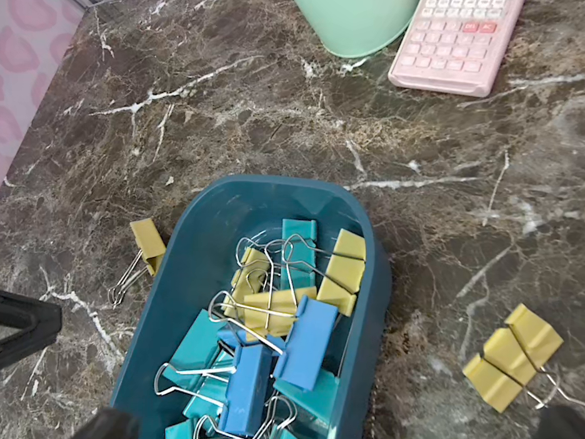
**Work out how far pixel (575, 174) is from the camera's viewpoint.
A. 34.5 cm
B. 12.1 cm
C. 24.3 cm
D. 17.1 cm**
C

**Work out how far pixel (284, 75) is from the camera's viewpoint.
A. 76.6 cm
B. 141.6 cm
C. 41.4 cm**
C

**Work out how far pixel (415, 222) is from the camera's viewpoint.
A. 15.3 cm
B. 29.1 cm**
B

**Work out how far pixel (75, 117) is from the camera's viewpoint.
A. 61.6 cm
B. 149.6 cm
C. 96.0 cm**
A

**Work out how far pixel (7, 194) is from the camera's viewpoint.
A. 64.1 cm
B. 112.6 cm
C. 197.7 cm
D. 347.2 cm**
A

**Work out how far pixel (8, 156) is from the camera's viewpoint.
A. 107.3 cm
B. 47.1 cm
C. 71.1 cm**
C

